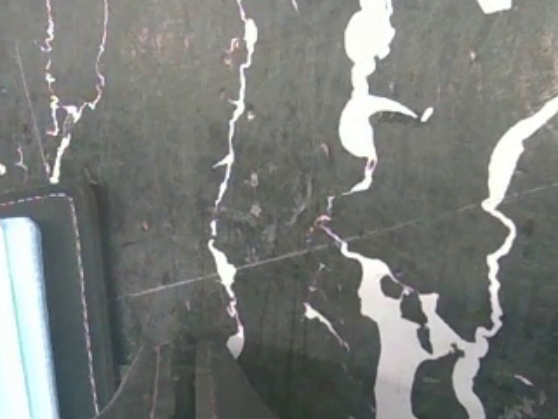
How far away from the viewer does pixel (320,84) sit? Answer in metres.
Approx. 0.137 m.
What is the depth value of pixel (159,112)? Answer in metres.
Approx. 0.153 m.
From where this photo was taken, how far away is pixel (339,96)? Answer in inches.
Approx. 5.3 in.
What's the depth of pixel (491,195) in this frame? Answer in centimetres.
Approx. 12.5 cm.
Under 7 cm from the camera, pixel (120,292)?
No.
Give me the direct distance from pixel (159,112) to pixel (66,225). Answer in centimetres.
Approx. 3.4 cm.
